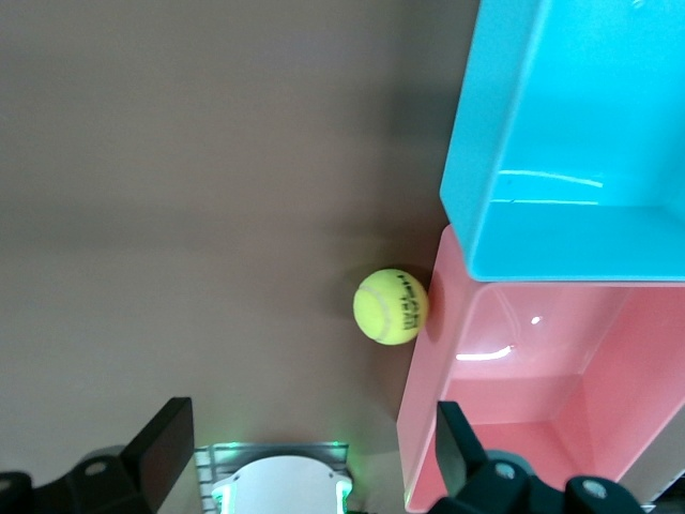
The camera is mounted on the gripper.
In the camera picture, the vertical way to aim at the blue bin seen at (562, 187) is up.
In the photo, the blue bin seen at (562, 187) is found to the right of the gripper.
The straight-line distance between the gripper tips and the pink bin seen at (564, 374) is 43.7 centimetres.
